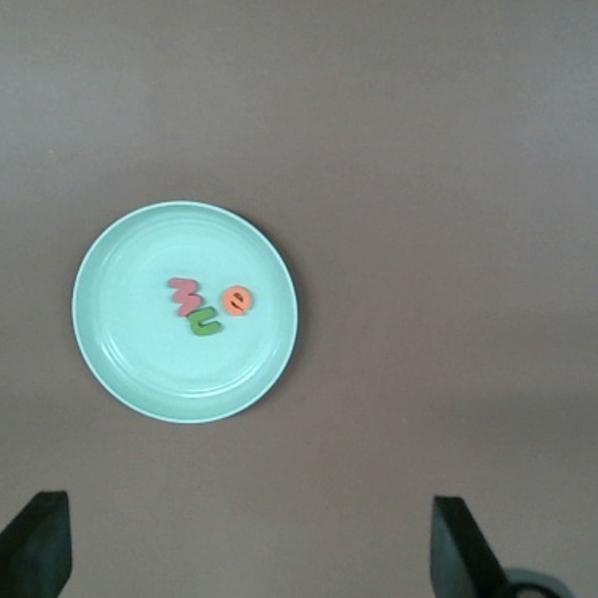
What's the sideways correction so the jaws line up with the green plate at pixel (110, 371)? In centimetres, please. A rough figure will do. 16 to the left
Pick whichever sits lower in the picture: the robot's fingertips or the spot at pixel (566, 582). the spot at pixel (566, 582)
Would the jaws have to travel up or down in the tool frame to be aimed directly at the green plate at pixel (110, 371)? down
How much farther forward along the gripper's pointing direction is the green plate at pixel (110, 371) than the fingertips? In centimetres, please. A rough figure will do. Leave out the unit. 39
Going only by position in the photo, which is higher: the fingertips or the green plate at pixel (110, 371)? the green plate at pixel (110, 371)
